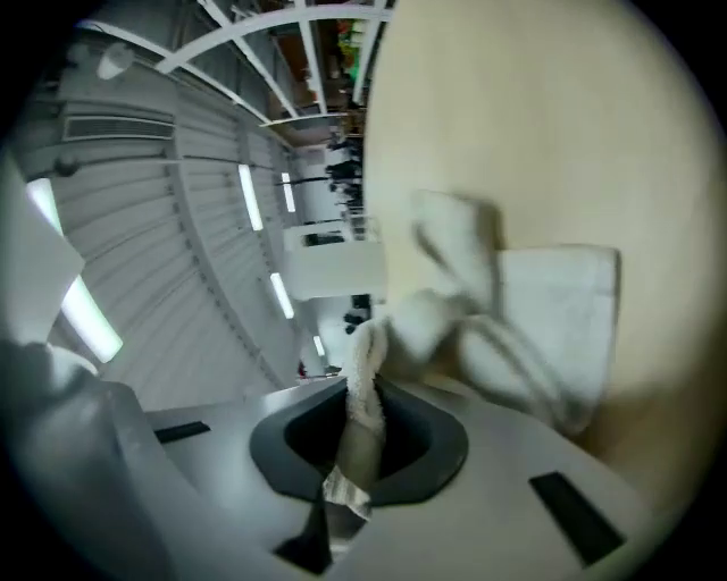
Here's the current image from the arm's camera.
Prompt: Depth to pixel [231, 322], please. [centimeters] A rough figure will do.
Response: 229 centimeters

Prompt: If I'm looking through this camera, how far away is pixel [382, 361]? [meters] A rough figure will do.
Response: 0.10 meters

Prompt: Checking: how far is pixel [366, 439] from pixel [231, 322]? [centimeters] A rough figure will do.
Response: 310 centimeters

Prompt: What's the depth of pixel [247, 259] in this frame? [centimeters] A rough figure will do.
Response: 288 centimeters

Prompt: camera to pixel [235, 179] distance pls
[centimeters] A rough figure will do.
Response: 240 centimeters

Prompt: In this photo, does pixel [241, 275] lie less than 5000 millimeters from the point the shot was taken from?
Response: yes

